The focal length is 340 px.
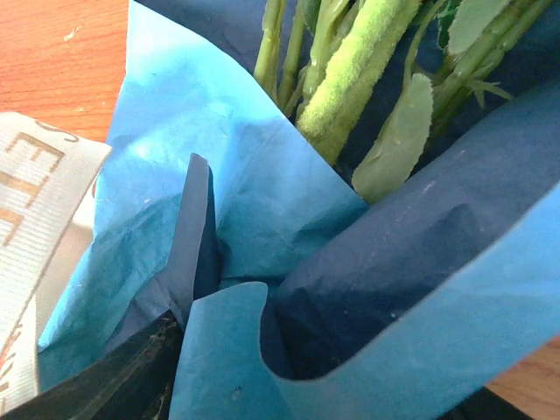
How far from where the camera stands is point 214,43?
123 mm

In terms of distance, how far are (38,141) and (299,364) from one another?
0.251 ft

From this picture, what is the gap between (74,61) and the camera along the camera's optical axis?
15.0cm

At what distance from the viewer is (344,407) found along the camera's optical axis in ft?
0.167

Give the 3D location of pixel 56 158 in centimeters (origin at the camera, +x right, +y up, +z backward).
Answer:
(-5.1, 1.1, -7.8)

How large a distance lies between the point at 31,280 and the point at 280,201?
5.7 cm

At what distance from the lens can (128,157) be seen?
0.114m

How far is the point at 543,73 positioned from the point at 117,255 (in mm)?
129

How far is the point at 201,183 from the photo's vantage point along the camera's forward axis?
0.081 meters

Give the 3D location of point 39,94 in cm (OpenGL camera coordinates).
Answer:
(-11.2, 5.3, -15.8)

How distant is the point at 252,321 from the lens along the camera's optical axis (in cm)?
6.9

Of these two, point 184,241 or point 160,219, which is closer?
point 184,241

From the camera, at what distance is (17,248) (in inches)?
2.81

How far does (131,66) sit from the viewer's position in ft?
0.388

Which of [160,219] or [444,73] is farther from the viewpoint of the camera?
[160,219]

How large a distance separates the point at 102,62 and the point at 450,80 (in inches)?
5.32

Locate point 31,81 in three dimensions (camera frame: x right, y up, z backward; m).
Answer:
(-0.118, 0.060, -0.160)

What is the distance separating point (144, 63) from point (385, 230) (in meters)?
0.098

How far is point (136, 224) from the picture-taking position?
0.359 feet

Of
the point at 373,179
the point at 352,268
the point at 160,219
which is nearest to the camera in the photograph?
the point at 352,268

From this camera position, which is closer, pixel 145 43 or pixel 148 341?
pixel 148 341

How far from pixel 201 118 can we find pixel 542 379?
116 mm

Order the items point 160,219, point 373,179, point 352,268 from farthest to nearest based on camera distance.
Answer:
point 160,219 → point 373,179 → point 352,268
